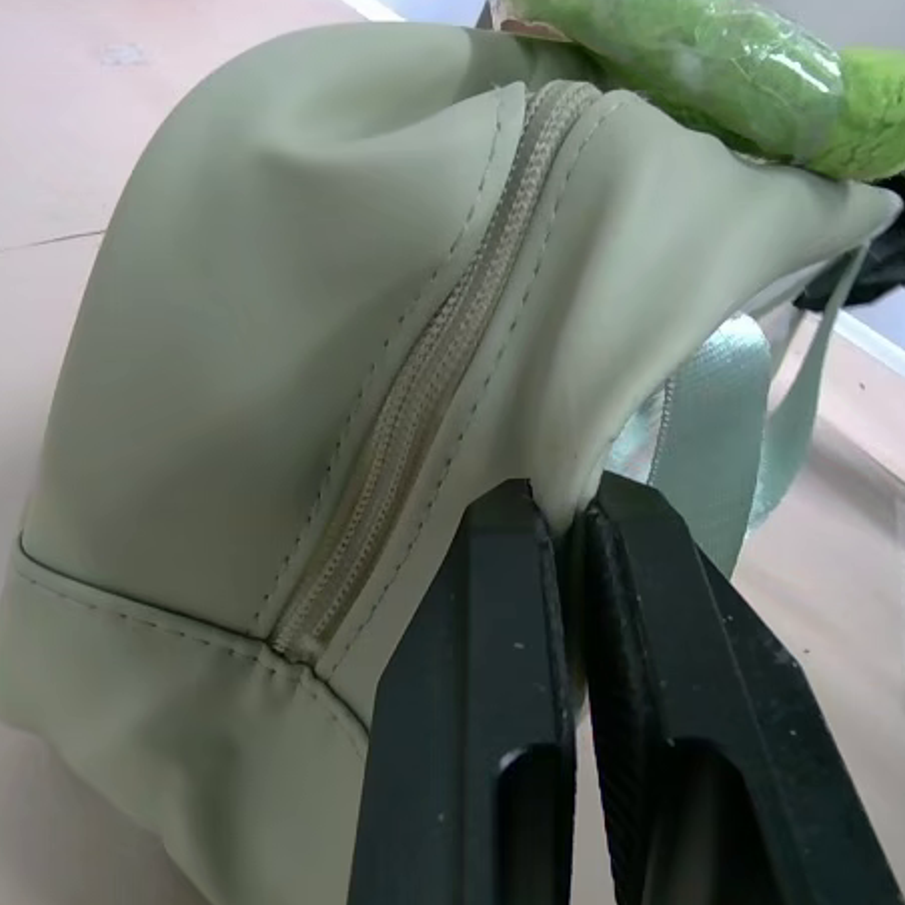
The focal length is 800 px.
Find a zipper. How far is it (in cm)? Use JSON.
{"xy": [425, 387], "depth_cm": 10.7}
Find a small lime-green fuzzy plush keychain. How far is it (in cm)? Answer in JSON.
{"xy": [721, 63], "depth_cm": 12.2}
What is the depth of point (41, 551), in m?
0.120
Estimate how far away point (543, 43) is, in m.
0.131
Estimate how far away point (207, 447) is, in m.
0.112
